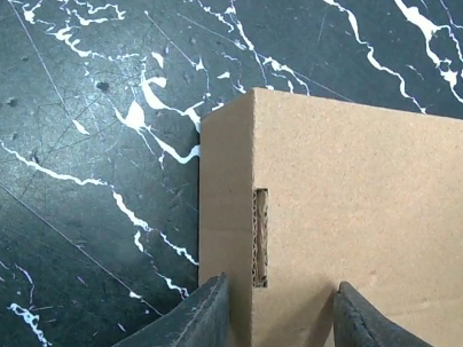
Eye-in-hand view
For this image, determine the depth of the cardboard near [450, 219].
Answer:
17.1 cm.
lateral offset of the cardboard near [450, 219] from the gripper fingers?
Answer:
6.5 cm right, roughly.
